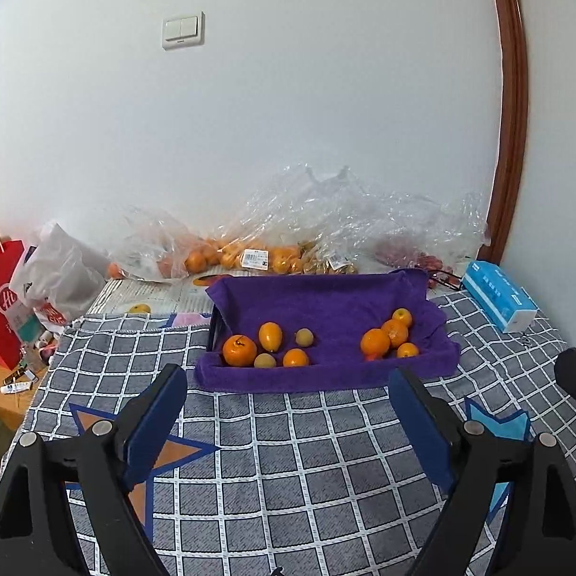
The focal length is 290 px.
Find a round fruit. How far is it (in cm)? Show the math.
Position in the image: (240, 350)
Opposite edges: (221, 351), (257, 351)
Span in pixels = 257 − 221 = 36 px
Physical span ≈ 4.5 cm
Distance from the camera = focal length × physical span / span in pixels = 290 × 4.5 / 36 = 36.2 cm
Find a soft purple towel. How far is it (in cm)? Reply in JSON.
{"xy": [331, 302], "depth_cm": 49.0}
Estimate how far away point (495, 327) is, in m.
0.42
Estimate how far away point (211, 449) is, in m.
0.26
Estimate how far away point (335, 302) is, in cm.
48.8
